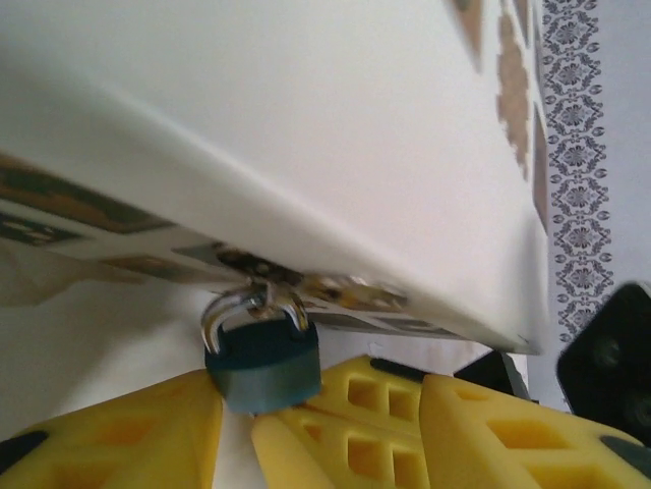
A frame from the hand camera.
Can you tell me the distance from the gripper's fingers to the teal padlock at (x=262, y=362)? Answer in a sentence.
It's 0.019 meters.

